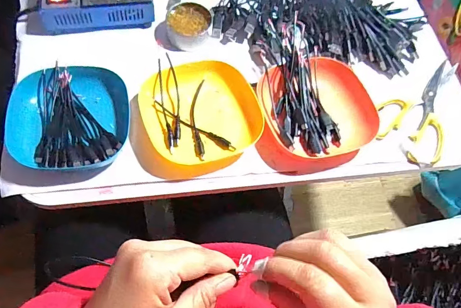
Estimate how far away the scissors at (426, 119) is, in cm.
45.8
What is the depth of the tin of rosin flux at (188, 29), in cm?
48.7
